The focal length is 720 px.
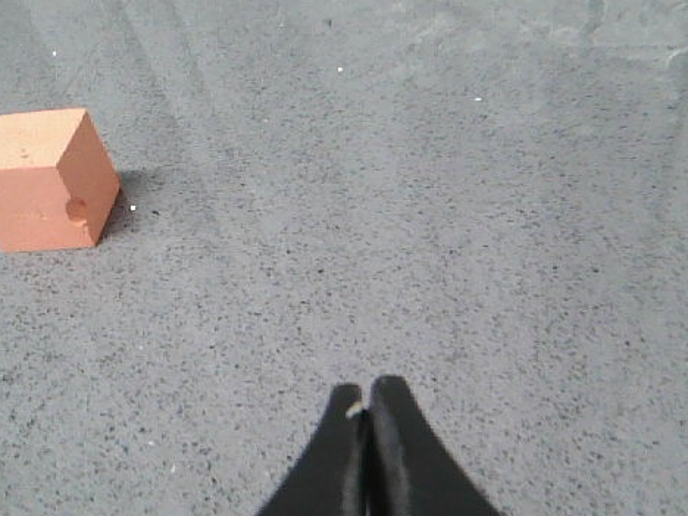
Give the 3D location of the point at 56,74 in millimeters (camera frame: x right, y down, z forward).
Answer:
(-239, -153, 612)

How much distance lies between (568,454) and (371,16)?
43.4 centimetres

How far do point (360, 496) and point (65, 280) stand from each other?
382mm

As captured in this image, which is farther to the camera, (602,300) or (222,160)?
(222,160)

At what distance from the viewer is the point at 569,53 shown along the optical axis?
540mm

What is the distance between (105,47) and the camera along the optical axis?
0.637 m

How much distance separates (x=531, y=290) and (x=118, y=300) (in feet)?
0.740

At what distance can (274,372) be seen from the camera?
0.358 meters

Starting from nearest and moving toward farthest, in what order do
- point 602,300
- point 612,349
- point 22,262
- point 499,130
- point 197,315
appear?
point 612,349, point 602,300, point 197,315, point 22,262, point 499,130

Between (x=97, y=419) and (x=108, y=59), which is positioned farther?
(x=108, y=59)

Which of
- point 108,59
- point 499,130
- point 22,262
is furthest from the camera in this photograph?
point 108,59

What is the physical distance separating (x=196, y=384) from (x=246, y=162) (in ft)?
0.596

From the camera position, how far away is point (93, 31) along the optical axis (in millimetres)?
660

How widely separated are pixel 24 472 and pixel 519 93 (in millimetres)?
385

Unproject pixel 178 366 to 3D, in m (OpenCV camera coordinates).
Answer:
(-0.083, 0.055, 0.369)

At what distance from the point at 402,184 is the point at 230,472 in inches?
8.25

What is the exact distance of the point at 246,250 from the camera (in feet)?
1.393

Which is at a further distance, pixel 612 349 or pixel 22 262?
pixel 22 262

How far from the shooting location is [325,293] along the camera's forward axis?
39.2 centimetres

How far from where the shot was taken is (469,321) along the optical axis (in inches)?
14.38

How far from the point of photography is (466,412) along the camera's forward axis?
32.8 centimetres

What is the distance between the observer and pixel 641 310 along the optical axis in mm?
357

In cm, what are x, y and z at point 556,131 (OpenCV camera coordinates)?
(14.0, -8.3, 47.2)
